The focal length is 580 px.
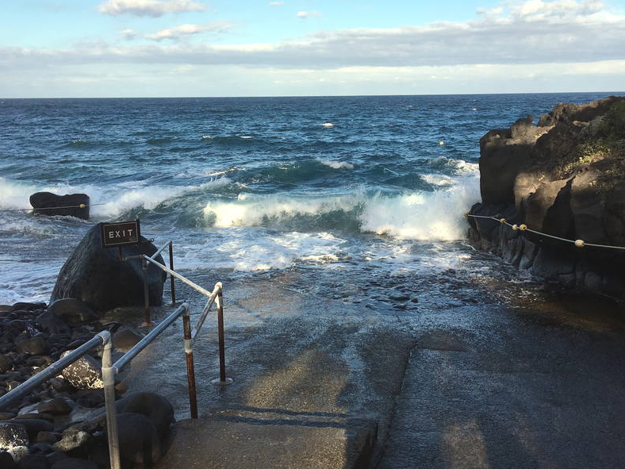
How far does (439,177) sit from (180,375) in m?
19.3

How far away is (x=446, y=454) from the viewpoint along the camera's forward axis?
4847 mm

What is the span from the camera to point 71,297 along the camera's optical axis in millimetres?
9216

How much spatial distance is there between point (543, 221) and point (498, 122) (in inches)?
1727

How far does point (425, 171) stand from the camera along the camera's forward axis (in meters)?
26.0

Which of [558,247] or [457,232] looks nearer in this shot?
[558,247]

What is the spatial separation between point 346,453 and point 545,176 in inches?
320

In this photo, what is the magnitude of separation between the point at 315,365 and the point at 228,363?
3.34 feet

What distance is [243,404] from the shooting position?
569 centimetres

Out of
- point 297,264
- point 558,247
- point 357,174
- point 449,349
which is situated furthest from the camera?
point 357,174

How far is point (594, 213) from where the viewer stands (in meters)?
8.98

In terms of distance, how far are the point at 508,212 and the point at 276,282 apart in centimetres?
565

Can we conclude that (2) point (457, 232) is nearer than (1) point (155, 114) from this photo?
Yes

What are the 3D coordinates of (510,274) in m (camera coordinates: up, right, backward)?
(-0.76, 3.79, -11.01)

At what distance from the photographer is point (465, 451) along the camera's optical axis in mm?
4887

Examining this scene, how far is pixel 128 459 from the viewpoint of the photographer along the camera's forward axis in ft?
13.5

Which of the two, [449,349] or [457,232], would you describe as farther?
[457,232]

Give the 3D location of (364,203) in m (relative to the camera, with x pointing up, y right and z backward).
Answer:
(0.97, 1.64, -18.20)

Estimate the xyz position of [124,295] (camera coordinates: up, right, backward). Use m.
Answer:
(-0.96, -2.96, -9.29)

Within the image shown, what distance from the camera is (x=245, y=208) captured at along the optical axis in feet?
61.3

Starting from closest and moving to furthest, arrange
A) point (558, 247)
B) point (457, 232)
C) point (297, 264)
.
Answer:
point (558, 247)
point (297, 264)
point (457, 232)

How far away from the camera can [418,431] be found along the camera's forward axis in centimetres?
524

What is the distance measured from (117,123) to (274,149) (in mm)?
31211
